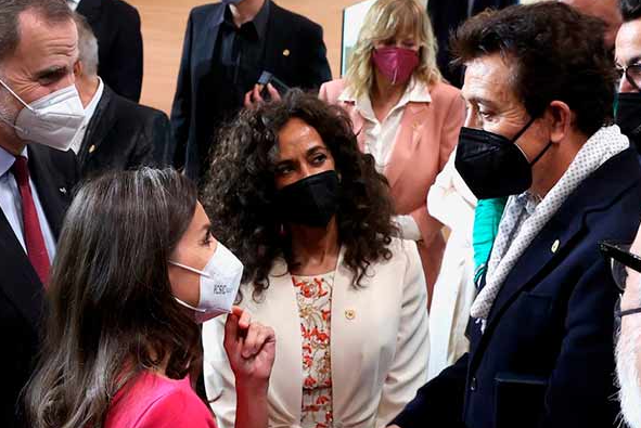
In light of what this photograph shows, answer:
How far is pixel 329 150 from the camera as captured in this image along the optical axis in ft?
9.94

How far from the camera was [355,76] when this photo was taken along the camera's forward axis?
479cm

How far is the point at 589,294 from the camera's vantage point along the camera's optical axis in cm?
206

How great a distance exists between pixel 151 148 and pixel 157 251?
6.91 feet

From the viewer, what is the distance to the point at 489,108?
7.85 ft

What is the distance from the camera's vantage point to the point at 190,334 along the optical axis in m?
2.01

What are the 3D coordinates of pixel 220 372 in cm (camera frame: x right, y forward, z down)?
(-26, 286, 41)

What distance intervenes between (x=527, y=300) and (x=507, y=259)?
14 cm

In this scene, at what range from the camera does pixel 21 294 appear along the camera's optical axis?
2201mm

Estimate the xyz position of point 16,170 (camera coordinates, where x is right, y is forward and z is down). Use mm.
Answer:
(-675, 2465, -96)

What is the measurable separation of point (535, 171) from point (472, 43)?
307 mm

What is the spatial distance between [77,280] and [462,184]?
1965mm

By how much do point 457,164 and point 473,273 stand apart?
706 millimetres

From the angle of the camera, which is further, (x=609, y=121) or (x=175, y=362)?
(x=609, y=121)

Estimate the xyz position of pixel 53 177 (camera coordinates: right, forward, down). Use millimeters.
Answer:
(-626, 2601, -86)

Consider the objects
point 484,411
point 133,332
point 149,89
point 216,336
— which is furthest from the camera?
point 149,89

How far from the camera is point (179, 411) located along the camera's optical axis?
1836mm

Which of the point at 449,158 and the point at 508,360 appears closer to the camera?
the point at 508,360

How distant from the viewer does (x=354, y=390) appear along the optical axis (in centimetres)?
281

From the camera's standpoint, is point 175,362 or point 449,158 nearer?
point 175,362

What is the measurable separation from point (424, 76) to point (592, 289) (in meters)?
2.78

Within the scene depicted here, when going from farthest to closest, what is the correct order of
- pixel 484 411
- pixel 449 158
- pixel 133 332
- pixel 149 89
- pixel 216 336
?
pixel 149 89 > pixel 449 158 > pixel 216 336 > pixel 484 411 > pixel 133 332

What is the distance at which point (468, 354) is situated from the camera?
257 centimetres
